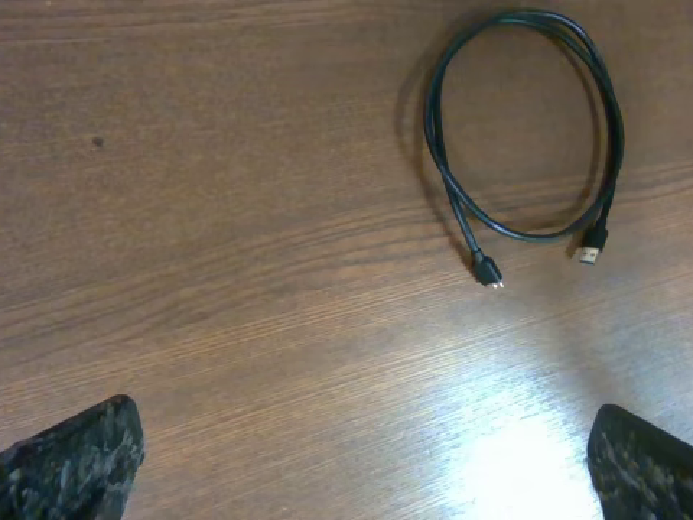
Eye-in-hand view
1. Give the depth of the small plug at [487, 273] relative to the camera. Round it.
about 33 centimeters
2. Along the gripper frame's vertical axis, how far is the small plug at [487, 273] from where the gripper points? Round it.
down by 8 centimeters
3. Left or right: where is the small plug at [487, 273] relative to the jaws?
right
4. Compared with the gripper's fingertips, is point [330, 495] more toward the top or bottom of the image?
bottom
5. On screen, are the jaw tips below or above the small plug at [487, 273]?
below
